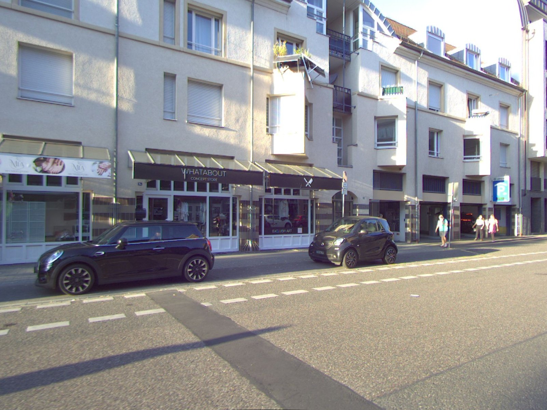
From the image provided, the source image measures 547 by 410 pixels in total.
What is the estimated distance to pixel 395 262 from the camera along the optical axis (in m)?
11.2

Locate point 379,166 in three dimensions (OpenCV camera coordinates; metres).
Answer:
(5.62, -1.97, 17.95)

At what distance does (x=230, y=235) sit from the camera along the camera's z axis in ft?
45.2

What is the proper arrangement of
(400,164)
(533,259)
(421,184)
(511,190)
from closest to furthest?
(533,259), (400,164), (421,184), (511,190)

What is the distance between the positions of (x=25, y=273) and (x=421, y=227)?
1047 inches

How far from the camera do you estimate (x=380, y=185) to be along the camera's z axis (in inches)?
832

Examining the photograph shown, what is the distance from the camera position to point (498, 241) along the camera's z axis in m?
19.6

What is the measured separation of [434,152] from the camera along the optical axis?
21.0 meters

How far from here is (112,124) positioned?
1117 centimetres

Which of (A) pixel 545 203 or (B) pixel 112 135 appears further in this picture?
(A) pixel 545 203

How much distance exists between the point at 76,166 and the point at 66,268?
4092 mm

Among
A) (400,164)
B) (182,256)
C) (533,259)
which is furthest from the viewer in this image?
(400,164)

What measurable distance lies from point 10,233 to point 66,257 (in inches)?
209

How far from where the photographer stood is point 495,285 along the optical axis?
7.25 metres

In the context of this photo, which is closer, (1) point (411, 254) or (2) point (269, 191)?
(1) point (411, 254)

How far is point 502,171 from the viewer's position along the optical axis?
80.6 feet

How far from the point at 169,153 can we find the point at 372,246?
7.83 metres

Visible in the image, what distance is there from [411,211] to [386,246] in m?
8.92

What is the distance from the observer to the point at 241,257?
11497mm

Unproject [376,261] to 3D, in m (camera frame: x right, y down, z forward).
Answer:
(3.48, 1.83, 11.36)

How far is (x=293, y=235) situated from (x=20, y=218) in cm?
1016

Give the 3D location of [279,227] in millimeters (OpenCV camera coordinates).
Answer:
(256, 947, 14959)

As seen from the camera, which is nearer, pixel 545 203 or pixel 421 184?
pixel 421 184
